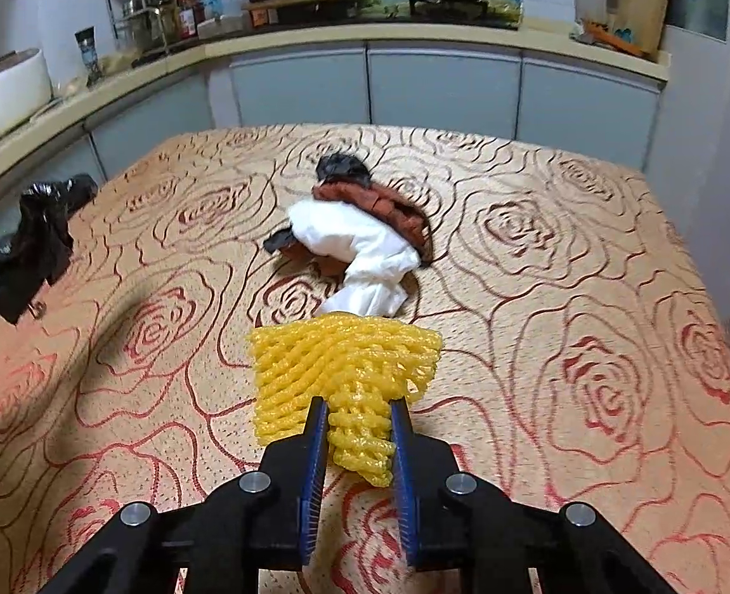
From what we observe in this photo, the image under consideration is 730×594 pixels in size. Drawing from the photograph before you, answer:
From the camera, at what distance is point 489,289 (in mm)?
225

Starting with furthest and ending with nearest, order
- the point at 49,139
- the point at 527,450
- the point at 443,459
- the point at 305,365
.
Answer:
the point at 49,139, the point at 527,450, the point at 305,365, the point at 443,459

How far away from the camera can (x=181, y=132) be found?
32.94 inches

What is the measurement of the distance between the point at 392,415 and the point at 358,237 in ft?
0.37

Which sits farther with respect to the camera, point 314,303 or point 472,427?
point 314,303

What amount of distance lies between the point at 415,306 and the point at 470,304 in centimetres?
3.2

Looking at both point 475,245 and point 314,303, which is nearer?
point 314,303

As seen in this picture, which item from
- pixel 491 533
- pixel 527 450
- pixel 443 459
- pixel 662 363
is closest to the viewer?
pixel 491 533

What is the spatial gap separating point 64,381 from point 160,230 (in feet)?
0.54

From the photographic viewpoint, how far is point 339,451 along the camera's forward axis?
10.4 cm

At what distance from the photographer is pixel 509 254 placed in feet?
0.81

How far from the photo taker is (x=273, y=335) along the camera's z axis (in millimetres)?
140

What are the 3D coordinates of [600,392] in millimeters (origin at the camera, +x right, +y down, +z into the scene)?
(119, 47, 167)

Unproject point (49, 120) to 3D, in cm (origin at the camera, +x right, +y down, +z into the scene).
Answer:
(-51.9, -30.1, 43.7)

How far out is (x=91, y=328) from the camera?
0.22 m

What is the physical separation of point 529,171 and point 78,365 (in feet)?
1.35

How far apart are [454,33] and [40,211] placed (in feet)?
2.91

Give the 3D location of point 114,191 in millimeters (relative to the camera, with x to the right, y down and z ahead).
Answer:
(-302, -131, 391)

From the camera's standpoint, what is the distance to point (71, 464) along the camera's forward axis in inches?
5.81

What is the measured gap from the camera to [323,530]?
132mm

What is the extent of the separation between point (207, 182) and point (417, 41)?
0.68 metres

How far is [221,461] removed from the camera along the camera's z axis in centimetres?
15.4
